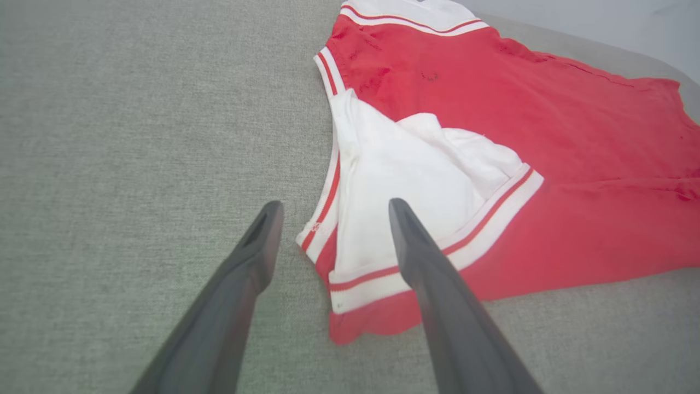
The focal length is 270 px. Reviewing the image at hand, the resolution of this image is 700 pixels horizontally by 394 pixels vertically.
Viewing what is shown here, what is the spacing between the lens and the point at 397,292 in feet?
0.44

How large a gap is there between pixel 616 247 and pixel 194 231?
282mm

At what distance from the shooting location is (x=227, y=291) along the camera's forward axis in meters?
0.07

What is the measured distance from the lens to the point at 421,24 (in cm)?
26.8

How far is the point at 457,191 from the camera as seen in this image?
0.17m

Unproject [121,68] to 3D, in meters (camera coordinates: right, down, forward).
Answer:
(-0.163, -0.084, 0.184)

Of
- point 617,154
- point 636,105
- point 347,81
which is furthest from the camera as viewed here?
point 636,105

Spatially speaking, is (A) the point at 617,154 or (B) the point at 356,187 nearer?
(B) the point at 356,187

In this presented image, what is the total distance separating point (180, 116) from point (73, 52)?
10.7cm

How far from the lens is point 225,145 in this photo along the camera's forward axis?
169 millimetres

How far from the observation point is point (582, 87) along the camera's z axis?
0.925 feet

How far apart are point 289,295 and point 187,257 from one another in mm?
56

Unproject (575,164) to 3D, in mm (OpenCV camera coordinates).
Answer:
(188, -18, 220)

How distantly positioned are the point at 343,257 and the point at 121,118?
164mm

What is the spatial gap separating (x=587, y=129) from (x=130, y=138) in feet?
1.21

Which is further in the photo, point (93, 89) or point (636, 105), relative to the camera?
point (636, 105)

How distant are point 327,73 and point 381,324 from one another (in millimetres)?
174

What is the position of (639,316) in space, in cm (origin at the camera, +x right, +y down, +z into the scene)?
(20.6, 9.3, 17.7)

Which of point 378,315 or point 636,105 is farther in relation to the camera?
point 636,105

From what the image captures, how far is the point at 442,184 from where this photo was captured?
164mm

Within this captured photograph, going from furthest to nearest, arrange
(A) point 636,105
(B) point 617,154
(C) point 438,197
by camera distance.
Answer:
(A) point 636,105, (B) point 617,154, (C) point 438,197

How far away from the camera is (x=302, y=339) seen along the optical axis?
5.22 inches

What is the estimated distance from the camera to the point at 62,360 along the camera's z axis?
110mm
